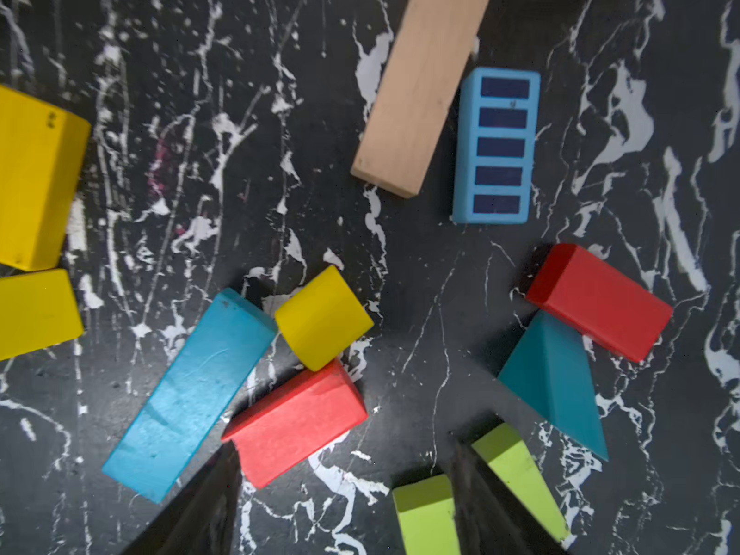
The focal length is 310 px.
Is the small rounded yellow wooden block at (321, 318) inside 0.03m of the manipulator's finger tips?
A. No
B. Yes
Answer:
A. No
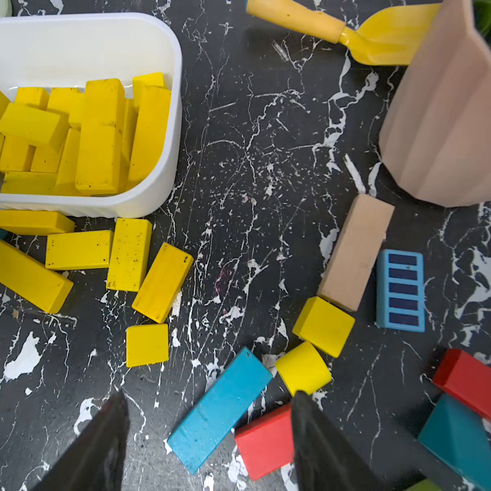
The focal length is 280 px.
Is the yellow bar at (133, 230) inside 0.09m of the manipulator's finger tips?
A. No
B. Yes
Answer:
A. No
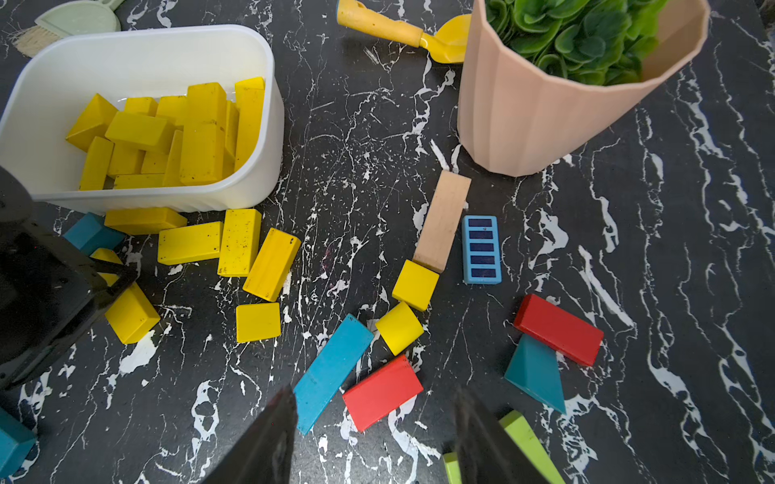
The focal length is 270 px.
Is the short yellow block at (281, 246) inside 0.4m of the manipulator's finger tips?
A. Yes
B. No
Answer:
A. Yes
